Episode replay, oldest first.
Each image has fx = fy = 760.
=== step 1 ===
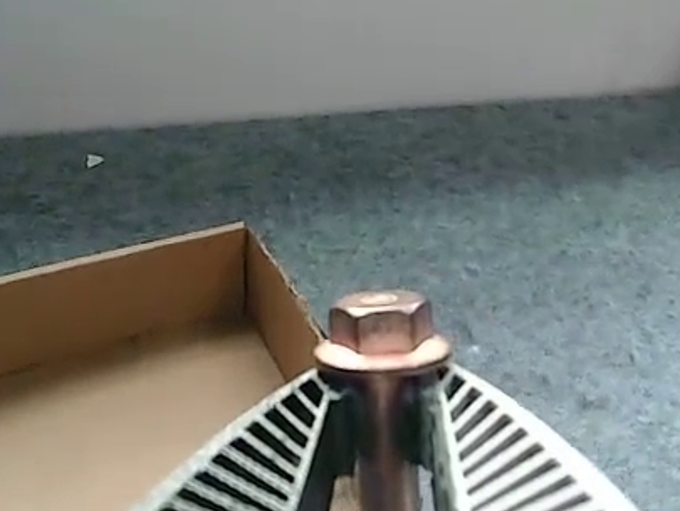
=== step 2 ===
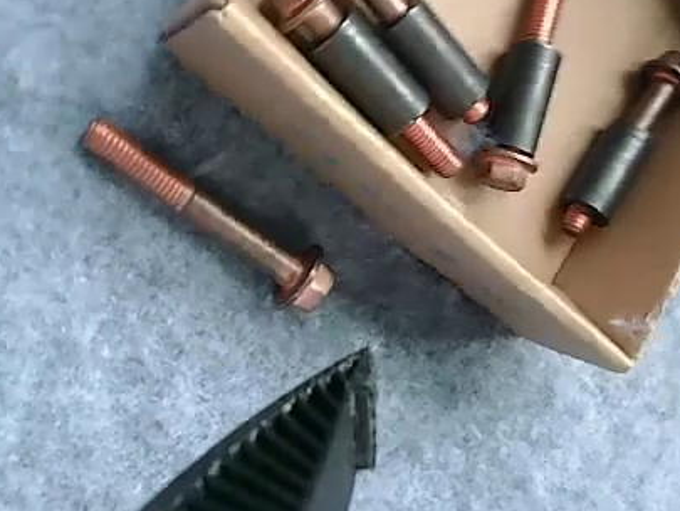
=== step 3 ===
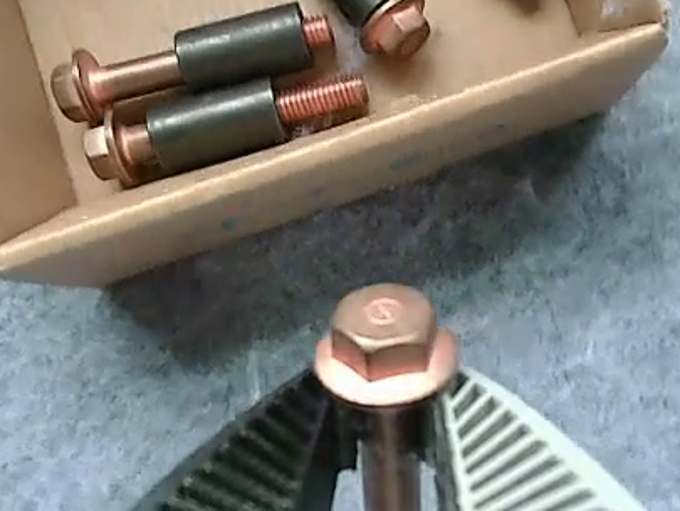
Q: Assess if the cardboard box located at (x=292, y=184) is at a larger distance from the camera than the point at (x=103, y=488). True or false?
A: False
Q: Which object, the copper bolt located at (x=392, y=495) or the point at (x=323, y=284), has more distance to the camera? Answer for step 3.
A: The point at (x=323, y=284)
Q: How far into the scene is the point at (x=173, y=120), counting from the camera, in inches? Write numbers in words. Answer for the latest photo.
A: Eight inches
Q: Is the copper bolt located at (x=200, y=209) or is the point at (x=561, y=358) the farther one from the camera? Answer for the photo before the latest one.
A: The point at (x=561, y=358)
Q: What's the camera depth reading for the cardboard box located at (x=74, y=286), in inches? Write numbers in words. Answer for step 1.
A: Thirteen inches
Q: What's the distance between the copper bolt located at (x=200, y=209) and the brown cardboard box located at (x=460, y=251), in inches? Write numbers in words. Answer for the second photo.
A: Three inches
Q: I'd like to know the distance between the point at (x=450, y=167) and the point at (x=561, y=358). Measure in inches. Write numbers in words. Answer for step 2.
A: Three inches
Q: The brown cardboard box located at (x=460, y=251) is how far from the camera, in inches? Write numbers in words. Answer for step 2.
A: Eight inches
